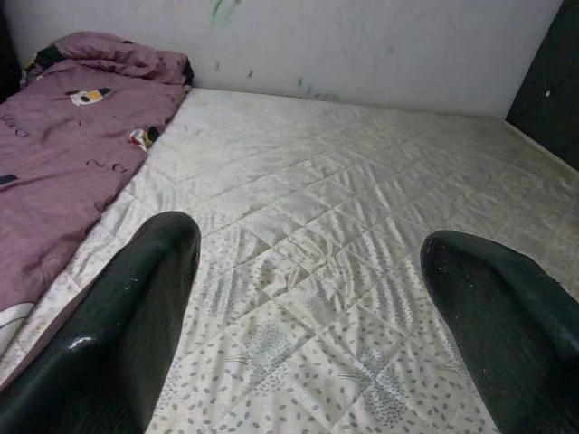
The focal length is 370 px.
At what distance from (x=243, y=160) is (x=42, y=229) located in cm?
45.2

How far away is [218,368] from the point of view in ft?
1.538

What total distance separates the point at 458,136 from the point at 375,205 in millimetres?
608

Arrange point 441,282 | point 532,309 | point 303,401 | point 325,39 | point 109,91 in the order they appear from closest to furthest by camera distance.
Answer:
point 532,309 < point 441,282 < point 303,401 < point 109,91 < point 325,39

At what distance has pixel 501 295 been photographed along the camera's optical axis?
2.81 inches

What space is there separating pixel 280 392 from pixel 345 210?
42.9 cm

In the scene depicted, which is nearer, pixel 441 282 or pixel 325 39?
pixel 441 282

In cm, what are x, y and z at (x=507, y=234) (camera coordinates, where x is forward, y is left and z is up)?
(80.1, -47.1, -3.9)

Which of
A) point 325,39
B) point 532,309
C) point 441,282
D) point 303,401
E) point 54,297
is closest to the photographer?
point 532,309

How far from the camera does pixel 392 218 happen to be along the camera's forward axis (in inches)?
30.98

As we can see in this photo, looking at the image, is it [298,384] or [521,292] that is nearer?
[521,292]

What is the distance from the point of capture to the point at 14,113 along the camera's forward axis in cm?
89.0

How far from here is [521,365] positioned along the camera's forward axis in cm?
6.7

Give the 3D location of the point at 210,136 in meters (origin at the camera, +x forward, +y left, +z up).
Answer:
(0.993, 0.221, 0.218)

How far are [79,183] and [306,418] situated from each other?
59.9 cm

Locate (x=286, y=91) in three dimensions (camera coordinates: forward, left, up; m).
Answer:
(1.339, 0.022, 0.456)

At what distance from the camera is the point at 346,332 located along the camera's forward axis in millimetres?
535

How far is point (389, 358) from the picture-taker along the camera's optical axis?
50.9cm

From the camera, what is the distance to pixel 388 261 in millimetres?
673

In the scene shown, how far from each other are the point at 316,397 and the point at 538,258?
1.882ft

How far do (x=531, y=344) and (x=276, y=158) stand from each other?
89.3cm

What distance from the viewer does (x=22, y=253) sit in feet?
1.782

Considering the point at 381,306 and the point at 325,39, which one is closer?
the point at 381,306
